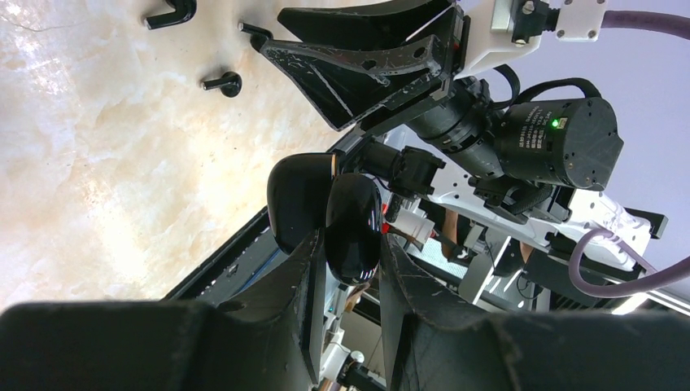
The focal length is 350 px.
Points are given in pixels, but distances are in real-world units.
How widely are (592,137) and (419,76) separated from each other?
11.5 cm

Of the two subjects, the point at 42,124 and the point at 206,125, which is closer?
the point at 42,124

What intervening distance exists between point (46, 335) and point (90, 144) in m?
0.200

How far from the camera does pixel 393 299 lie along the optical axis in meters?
0.091

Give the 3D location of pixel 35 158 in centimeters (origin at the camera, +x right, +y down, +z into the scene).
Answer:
(-15.3, -1.8, 16.8)

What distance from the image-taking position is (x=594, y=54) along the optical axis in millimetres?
670

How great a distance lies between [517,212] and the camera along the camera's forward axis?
317mm

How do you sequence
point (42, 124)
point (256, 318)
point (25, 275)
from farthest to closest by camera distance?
point (25, 275) > point (42, 124) > point (256, 318)

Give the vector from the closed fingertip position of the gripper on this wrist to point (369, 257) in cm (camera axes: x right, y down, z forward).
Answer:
(0.7, 0.4, -1.8)

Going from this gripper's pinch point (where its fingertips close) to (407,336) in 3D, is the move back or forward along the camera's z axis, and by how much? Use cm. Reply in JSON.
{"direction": "back", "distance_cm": 8.2}

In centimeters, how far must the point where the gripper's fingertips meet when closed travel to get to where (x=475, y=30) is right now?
15.2

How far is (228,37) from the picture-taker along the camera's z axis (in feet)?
0.811

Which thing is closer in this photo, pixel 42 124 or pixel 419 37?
pixel 42 124

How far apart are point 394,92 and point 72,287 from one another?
237mm

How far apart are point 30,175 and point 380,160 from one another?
0.511 metres

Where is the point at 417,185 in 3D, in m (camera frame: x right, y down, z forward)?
(0.111, -0.017, 0.593)

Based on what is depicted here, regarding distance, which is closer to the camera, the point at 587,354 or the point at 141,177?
the point at 587,354

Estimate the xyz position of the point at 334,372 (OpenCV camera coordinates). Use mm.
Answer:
(-51, 538, 1064)

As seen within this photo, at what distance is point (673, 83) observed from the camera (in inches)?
25.09

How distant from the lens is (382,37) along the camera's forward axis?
0.252 m

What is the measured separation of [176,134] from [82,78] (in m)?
0.073

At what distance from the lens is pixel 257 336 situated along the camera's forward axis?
1.74 inches

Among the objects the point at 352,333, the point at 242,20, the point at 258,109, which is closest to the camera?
the point at 242,20

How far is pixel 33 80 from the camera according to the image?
0.155m

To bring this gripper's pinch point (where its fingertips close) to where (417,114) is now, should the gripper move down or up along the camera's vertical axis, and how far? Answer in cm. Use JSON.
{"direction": "up", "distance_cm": 7.5}

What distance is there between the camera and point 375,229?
13.2 centimetres

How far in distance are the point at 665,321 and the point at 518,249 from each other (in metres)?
1.274
